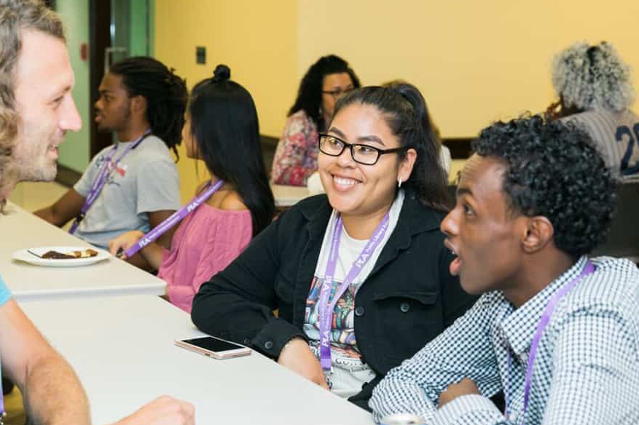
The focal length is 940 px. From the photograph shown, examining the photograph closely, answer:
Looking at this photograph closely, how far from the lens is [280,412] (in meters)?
1.66

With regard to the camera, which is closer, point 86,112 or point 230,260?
point 230,260

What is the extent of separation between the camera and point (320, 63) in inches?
206

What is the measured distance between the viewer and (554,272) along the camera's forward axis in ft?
5.14

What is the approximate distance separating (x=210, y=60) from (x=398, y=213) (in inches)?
203

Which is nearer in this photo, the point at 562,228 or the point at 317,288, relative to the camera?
the point at 562,228

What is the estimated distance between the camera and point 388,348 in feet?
7.03

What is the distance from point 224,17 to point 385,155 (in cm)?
483

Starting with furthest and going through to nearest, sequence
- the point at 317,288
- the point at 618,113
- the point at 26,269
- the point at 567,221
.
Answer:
the point at 618,113
the point at 26,269
the point at 317,288
the point at 567,221

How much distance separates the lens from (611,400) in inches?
53.3

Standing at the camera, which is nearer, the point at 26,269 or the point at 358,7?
the point at 26,269

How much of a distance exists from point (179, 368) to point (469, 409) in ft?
2.24

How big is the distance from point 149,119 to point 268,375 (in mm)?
2551

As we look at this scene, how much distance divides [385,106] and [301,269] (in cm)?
45

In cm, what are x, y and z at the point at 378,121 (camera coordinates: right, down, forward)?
(14, -22, 230)

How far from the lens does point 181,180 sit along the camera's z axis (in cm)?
774

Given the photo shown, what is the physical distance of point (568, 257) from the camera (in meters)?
1.57

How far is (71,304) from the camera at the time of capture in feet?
8.11

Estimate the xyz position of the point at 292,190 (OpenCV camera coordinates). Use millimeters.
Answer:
(-136, -112, 4737)

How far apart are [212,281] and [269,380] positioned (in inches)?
23.4

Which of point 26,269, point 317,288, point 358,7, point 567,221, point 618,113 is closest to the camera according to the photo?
point 567,221

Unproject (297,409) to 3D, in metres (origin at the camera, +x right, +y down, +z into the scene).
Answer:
(-0.04, 0.35, 1.68)

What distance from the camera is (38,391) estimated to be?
1.62 metres
